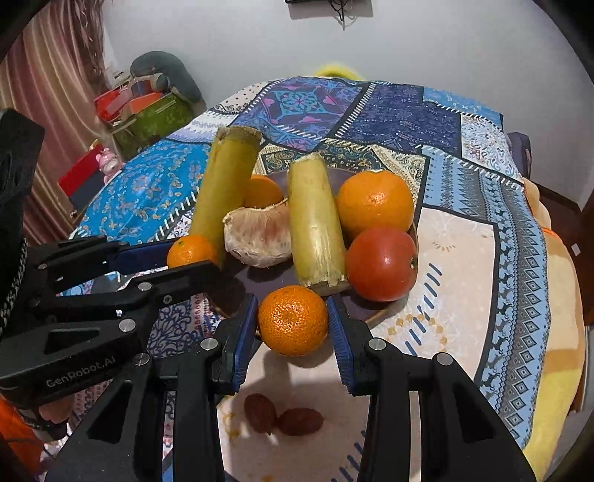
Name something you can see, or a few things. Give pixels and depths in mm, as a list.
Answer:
- red tomato (382, 263): 124 mm
- peeled pomelo segment (260, 237): 165 mm

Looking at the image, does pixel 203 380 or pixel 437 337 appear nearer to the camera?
pixel 203 380

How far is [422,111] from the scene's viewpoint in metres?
0.315

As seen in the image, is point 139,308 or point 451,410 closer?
point 451,410

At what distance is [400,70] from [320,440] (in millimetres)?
1326

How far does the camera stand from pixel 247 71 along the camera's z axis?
1.038 m

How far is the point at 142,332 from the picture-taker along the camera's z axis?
67mm

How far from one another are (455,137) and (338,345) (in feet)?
1.267

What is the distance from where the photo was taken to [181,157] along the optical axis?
0.315 m

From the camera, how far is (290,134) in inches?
13.48

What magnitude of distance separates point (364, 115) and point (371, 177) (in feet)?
0.912

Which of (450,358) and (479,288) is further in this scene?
(479,288)

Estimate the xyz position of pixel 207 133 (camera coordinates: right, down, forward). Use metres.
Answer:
(-0.156, -0.211, 0.373)

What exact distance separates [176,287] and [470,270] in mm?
220

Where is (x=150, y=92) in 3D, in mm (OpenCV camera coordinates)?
(-887, -966, 1002)

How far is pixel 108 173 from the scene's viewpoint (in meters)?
0.667

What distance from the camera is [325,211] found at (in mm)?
159

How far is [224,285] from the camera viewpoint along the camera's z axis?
177 millimetres
